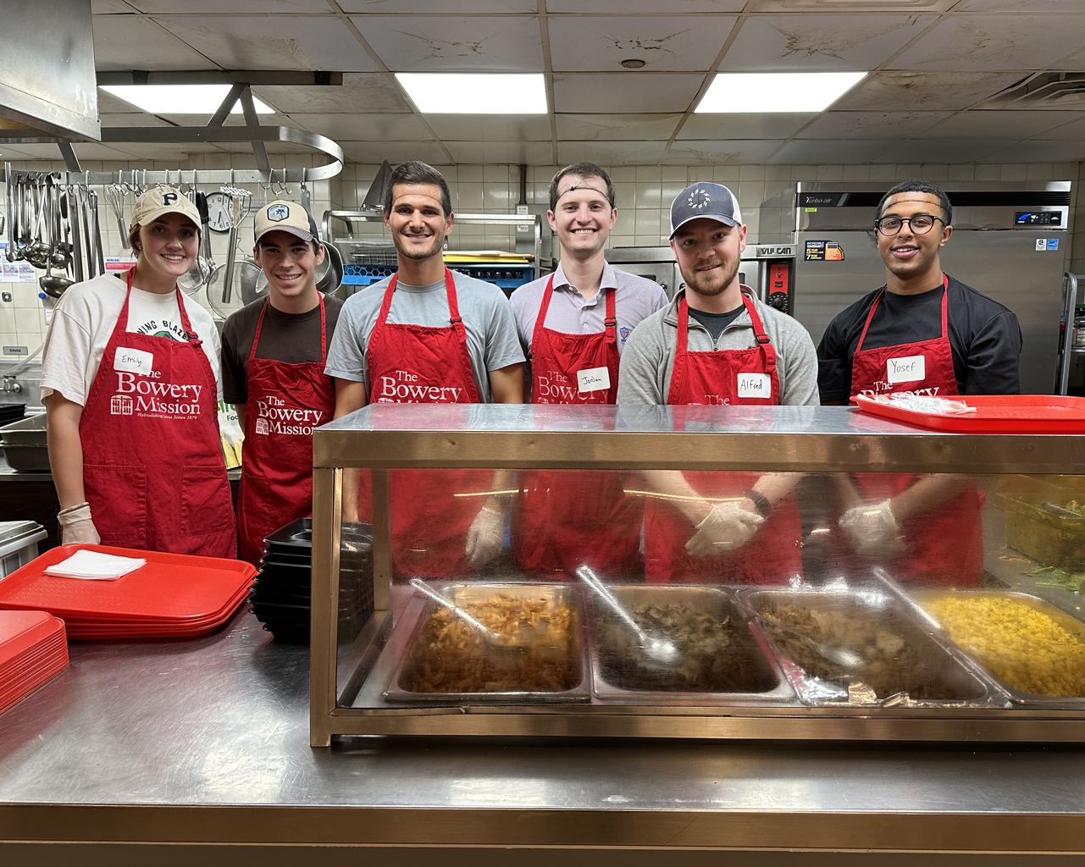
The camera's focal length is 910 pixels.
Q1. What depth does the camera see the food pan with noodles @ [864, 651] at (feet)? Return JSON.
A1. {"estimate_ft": 5.0}

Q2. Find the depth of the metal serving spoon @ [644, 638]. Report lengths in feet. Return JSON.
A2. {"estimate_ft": 5.1}

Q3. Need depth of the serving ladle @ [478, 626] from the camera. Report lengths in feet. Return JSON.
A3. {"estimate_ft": 5.1}

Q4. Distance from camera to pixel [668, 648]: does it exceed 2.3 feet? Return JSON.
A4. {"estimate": true}

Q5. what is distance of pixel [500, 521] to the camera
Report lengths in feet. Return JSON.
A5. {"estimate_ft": 5.0}

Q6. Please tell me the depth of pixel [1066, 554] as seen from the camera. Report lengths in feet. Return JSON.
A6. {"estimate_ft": 5.0}

